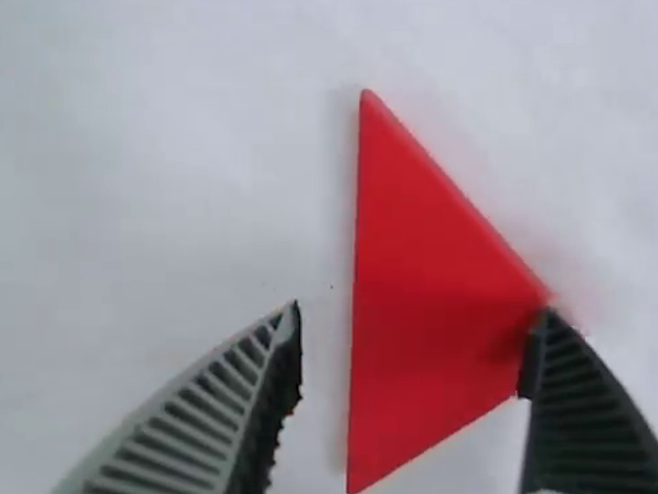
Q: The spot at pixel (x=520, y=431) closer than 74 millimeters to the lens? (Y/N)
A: N
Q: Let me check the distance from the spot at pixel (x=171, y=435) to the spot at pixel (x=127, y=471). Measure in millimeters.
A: approx 8 millimeters
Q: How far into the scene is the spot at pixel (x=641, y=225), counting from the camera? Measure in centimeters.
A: Close to 13 centimeters.
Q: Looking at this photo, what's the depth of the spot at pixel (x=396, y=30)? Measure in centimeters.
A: Looks like 12 centimeters.
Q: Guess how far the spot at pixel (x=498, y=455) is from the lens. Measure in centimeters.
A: Depth: 16 centimeters.
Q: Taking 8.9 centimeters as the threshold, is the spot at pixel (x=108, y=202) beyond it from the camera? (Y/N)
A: Y
